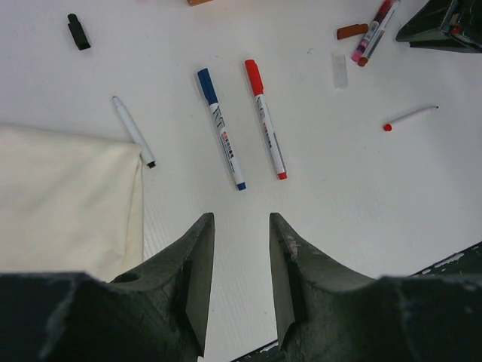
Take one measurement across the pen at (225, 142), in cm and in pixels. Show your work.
Physical span ≈ 13.7 cm
Opposite edges: (202, 70), (241, 190)
Apparent span = sqrt((241 - 202)^2 + (190 - 70)^2) = 126 px
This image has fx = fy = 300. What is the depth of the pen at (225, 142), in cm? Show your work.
Distance = focal length * physical span / apparent span = 300 * 13.7 / 126 = 32.6 cm
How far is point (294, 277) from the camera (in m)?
0.074
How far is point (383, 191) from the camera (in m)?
0.365
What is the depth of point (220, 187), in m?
0.325
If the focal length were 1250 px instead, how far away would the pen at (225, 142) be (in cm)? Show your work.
Distance = focal length * physical span / apparent span = 1250 * 13.7 / 126 = 135.9 cm
